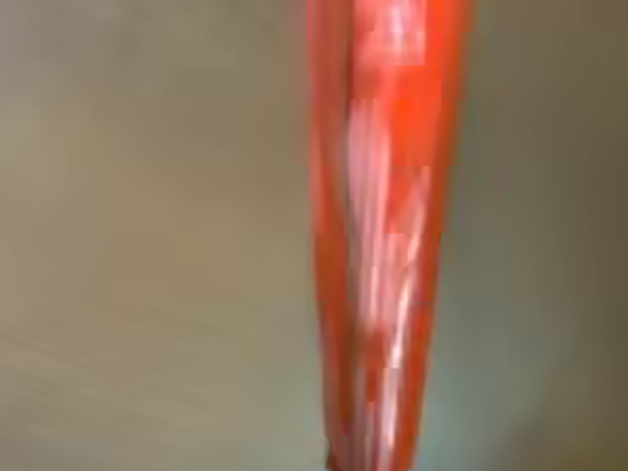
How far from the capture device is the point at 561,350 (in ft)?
1.00

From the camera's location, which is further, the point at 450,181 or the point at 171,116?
the point at 450,181

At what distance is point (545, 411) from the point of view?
302 millimetres

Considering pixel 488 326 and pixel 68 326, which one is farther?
pixel 488 326

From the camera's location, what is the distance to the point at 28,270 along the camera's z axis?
0.22m

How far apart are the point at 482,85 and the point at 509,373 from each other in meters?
0.12

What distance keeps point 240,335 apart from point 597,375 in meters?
0.18

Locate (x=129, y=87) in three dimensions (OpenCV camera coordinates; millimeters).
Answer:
(-60, -48, 233)

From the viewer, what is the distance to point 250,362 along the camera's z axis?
0.25 meters

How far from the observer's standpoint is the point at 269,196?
25.1cm

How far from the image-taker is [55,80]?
22.4 cm

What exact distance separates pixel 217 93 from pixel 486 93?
11.4 cm

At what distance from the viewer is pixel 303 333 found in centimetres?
25.7

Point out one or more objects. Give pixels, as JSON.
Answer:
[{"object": "thin red packet", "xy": [379, 173]}]

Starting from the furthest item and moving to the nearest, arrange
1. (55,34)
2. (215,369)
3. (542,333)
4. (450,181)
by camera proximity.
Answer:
(542,333) → (450,181) → (215,369) → (55,34)

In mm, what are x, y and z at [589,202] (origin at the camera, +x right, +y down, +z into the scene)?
(128, -15, 308)

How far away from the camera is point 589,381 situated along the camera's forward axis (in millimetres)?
312

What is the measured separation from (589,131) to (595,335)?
0.10 metres
